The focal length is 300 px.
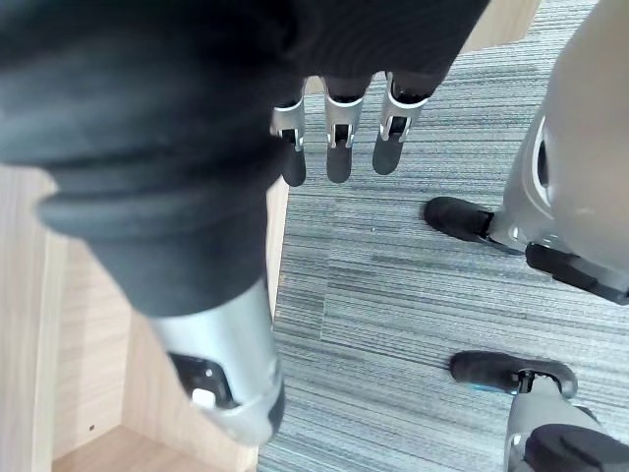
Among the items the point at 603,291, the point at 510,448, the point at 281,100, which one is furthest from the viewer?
the point at 510,448

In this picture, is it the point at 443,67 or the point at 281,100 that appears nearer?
the point at 281,100

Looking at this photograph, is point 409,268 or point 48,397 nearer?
point 48,397

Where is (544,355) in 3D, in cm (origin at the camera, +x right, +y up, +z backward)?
(41.4, -18.6, -51.2)

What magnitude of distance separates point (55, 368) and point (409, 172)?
0.603 metres

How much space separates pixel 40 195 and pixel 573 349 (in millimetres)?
757

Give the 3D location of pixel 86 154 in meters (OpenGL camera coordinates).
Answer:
(-0.028, 0.012, -0.038)

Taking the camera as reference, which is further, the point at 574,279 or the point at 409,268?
the point at 409,268

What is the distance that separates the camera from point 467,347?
0.553 m

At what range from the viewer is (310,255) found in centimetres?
66.6

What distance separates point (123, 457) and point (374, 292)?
2.081 ft

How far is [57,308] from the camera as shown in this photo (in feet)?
0.901

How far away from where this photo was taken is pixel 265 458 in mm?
691

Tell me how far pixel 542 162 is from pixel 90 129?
0.650 ft

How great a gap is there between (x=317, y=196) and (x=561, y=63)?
1.835 ft

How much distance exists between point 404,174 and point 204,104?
610mm

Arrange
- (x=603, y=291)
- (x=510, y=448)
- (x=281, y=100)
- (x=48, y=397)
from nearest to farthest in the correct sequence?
(x=281, y=100), (x=603, y=291), (x=48, y=397), (x=510, y=448)

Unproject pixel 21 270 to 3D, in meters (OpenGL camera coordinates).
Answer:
(-0.259, -0.021, -0.270)

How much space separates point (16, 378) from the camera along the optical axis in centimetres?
27.4

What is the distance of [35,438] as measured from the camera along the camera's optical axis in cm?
27.0

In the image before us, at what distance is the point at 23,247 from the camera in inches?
10.61

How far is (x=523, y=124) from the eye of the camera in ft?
1.736

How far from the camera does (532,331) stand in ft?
1.703
